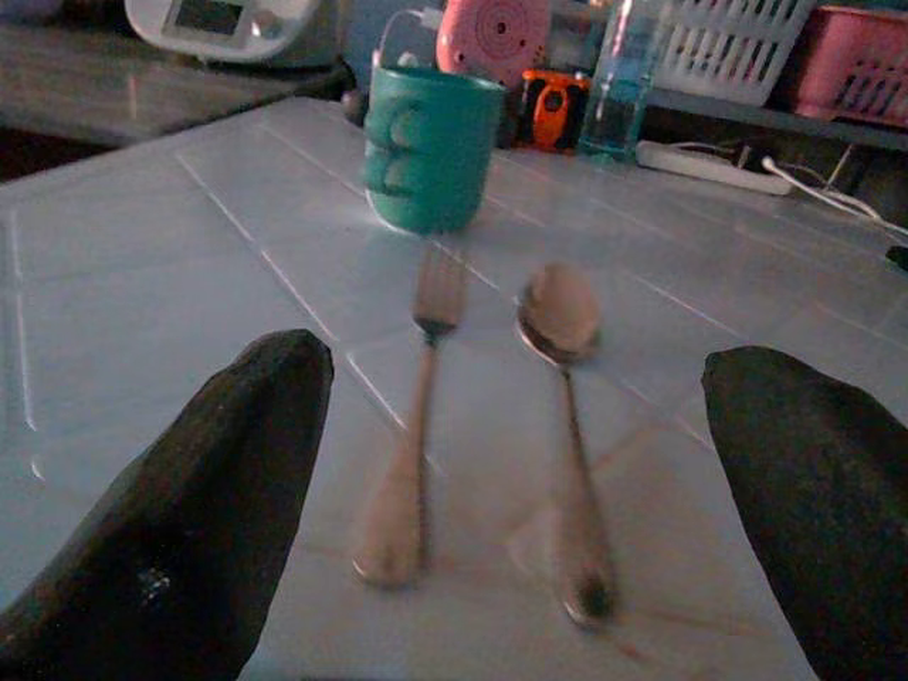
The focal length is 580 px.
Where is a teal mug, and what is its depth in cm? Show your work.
Location: (433, 119)
Edges: (367, 142), (489, 162)
Span in pixels = sqrt((489 - 367)^2 + (162 - 142)^2) = 124 px
True span ≈ 7.3 cm
Depth = focal length * true span / span in pixels = 580 * 7.3 / 124 = 34.1 cm
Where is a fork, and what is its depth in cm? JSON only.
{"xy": [389, 559], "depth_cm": 15.1}
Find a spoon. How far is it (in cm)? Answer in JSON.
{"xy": [559, 308], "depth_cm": 29.6}
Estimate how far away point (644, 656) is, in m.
0.14
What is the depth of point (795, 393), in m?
0.08
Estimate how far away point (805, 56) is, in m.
0.73
